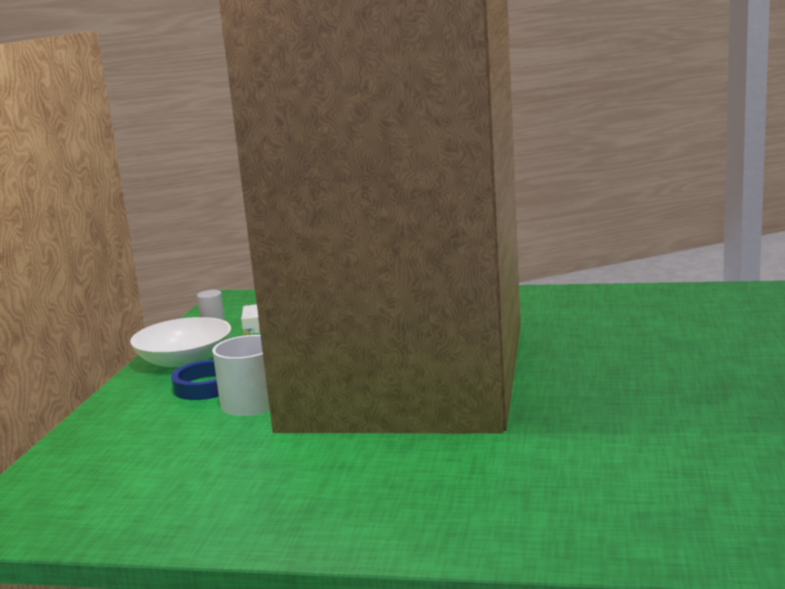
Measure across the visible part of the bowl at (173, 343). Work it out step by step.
Actual span ≈ 15.6 cm
Endpoints: (137, 353), (230, 329)
Span in pixels = √((230 - 137)² + (353 - 329)²) = 96 px
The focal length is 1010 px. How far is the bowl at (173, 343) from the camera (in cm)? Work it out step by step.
Depth = focal length × actual span / span in pixels = 1010 × 15.6 / 96 = 164.1 cm
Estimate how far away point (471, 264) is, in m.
1.186
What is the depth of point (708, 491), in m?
1.076
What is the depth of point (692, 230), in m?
5.023
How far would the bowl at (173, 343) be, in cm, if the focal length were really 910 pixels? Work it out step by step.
Depth = focal length × actual span / span in pixels = 910 × 15.6 / 96 = 147.9 cm
